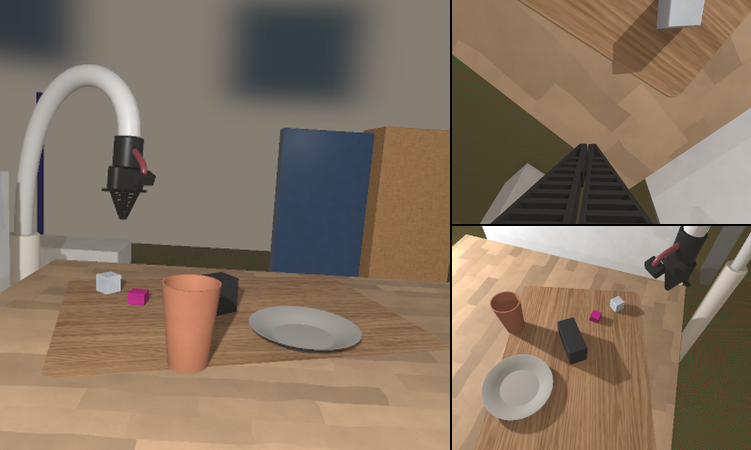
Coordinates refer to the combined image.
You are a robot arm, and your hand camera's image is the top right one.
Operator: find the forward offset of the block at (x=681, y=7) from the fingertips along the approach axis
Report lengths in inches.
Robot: about 3.6 in
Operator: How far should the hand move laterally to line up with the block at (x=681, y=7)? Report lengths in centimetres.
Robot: right 8.7 cm
